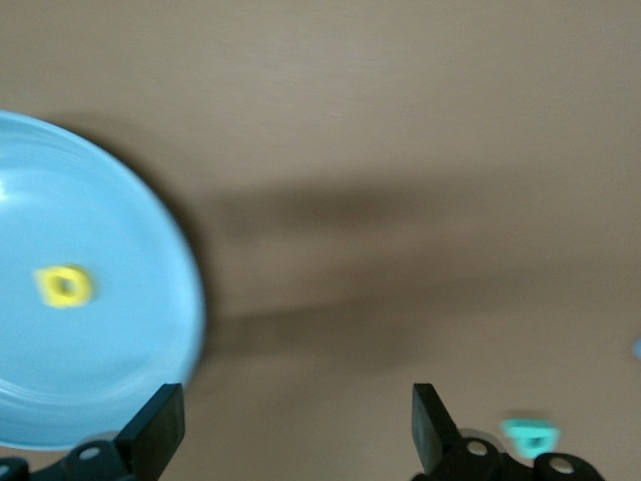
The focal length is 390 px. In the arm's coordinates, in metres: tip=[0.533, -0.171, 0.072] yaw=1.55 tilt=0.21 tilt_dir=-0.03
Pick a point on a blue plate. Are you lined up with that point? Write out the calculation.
Blue plate: pixel (103, 308)
Where the gripper would land: (306, 307)
Offset right in the image ≈ -0.122 m
Offset up in the image ≈ 0.006 m
Image right, in the arm's axes = (cos(yaw), sin(yaw)) = (cos(1.55), sin(1.55)) = (0.021, 1.000)
Image up, in the arm's axes = (-sin(yaw), cos(yaw)) = (-1.000, 0.021)
Move = offset right × image right + offset up × image up = -0.122 × (0.021, 1.000) + 0.006 × (-1.000, 0.021) = (-0.009, -0.122) m
Goal = tip + move = (0.533, -0.171) + (-0.009, -0.122) = (0.524, -0.293) m
Length of the move = √((-0.009)² + (-0.122)²) = 0.122 m
Lined up (within 0.02 m)? 0.122 ≥ 0.02, so no
